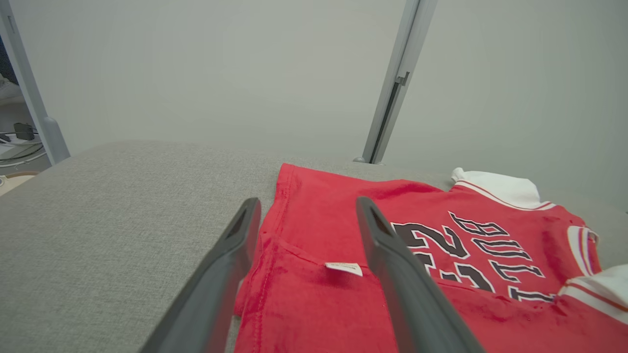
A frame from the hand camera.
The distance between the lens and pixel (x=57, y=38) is 568 millimeters.
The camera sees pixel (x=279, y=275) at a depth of 193 millimeters.
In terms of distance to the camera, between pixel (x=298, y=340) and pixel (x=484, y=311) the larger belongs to pixel (x=484, y=311).
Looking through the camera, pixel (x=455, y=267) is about 232 millimeters away.
